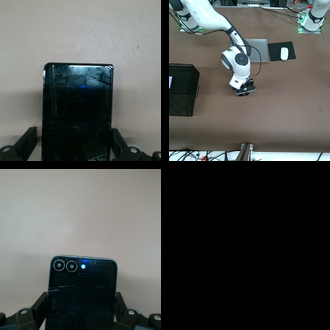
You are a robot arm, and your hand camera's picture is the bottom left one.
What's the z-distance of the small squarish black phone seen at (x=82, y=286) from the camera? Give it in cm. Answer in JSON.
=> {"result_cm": 14}
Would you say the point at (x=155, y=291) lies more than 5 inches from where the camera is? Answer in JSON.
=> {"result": true}
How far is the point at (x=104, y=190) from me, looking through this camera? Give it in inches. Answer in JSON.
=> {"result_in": 10}
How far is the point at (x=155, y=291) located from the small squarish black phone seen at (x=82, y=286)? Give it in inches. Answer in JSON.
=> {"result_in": 7}
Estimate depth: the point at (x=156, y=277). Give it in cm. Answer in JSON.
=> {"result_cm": 24}
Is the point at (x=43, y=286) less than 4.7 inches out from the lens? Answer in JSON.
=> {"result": false}
